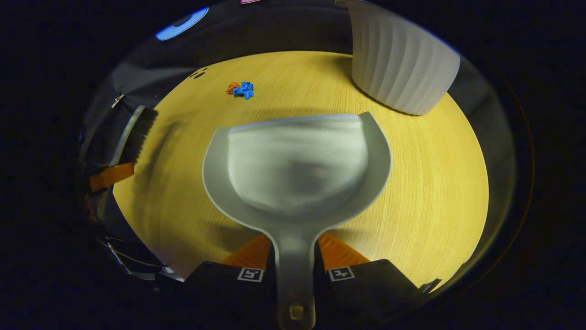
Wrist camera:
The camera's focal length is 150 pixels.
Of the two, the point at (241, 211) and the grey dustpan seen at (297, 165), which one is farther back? It would be the grey dustpan seen at (297, 165).
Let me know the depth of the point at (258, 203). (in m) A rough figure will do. Depth: 0.15 metres.
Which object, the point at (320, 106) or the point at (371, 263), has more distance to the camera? It's the point at (320, 106).
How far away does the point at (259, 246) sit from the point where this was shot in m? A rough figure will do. The point at (259, 246) sits about 0.10 metres away.
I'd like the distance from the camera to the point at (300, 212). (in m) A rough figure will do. Maybe 0.14 metres.
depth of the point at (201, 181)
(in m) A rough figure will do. I'd estimate 0.18 metres.
